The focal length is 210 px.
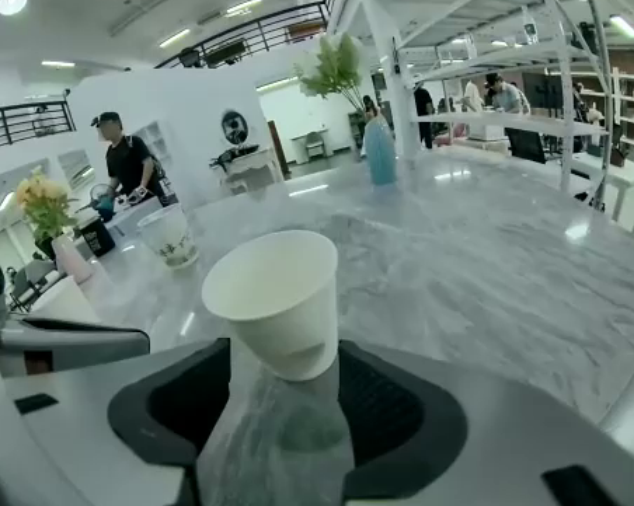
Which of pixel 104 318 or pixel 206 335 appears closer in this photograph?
pixel 206 335

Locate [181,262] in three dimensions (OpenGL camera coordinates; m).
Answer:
(-0.201, -0.017, -0.276)

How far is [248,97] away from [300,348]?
12.639 feet

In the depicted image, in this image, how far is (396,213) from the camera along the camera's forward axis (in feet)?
0.94

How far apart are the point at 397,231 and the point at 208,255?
271 millimetres

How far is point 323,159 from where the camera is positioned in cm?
499.8

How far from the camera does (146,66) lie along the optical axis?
119.72 inches

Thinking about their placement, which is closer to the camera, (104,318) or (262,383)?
(262,383)

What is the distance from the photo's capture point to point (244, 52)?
3357 millimetres

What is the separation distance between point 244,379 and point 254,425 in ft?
0.11

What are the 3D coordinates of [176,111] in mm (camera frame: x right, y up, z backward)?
(-2254, 2358, -2579)

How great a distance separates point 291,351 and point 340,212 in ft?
0.85

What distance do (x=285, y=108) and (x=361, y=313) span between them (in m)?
5.53

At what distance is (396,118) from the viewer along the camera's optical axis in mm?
2358

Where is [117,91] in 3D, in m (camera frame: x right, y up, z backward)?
(-3.382, 2.847, -2.098)

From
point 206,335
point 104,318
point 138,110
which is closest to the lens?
point 206,335

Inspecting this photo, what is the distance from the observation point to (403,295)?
16.8 centimetres

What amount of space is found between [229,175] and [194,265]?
3160 mm

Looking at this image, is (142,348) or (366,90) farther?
(366,90)

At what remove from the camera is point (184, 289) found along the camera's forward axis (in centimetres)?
23.4

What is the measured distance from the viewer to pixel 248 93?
276.8 centimetres

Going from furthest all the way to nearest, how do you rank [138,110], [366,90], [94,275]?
[366,90] → [138,110] → [94,275]

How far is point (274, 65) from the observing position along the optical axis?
135.63 inches
